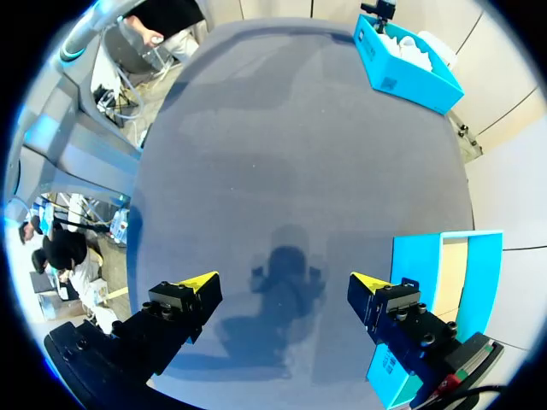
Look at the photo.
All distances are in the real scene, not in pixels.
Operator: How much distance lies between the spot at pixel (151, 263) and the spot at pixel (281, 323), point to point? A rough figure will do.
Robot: Approx. 32 centimetres.
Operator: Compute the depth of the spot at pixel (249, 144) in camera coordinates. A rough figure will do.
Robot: Approx. 36 centimetres.
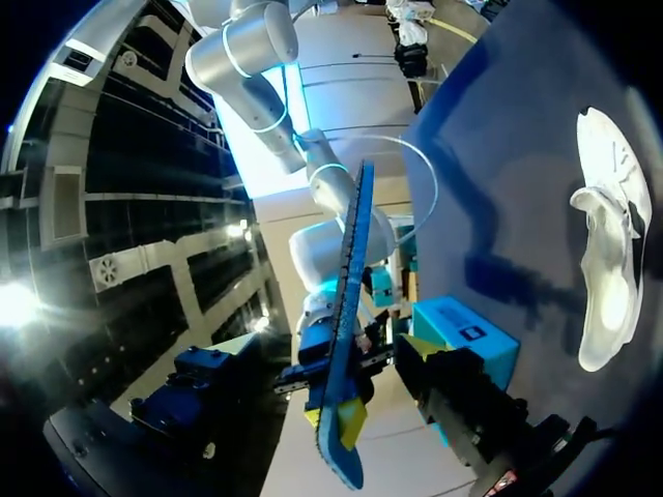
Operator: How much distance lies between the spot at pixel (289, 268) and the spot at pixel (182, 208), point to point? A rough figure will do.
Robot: Approx. 335 centimetres.
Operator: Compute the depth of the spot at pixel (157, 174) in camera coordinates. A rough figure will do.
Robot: Approx. 324 centimetres.
